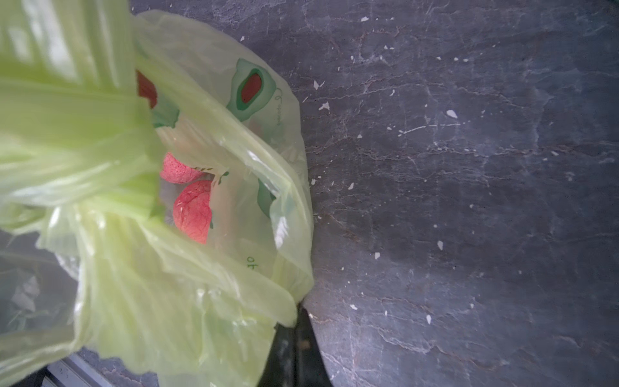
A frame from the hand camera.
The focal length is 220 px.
Which is farther from the spot the photo was taken from, the spot at pixel (x=65, y=365) or the spot at pixel (x=378, y=104)?
the spot at pixel (x=65, y=365)

Which is farther from the spot the photo was taken from, the spot at pixel (x=274, y=326) or the spot at pixel (x=483, y=164)?
the spot at pixel (x=483, y=164)

What is the distance between the spot at pixel (x=378, y=104) and the spot at pixel (x=483, y=164), measured point to point?
approximately 3.9 inches

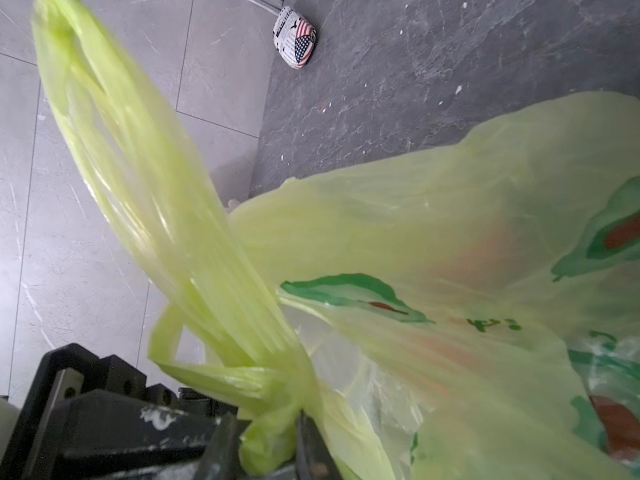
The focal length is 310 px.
Which is farther from the spot the photo was taken from, the spot at pixel (x=433, y=92) or the spot at pixel (x=20, y=273)?
the spot at pixel (x=20, y=273)

Which is farther from the spot the photo was taken from, the spot at pixel (x=324, y=86) or the spot at pixel (x=577, y=85)?
the spot at pixel (x=324, y=86)

What is the distance between the spot at pixel (x=53, y=201) and the spot at pixel (x=388, y=22), measured point to point?
approximately 26.2 inches

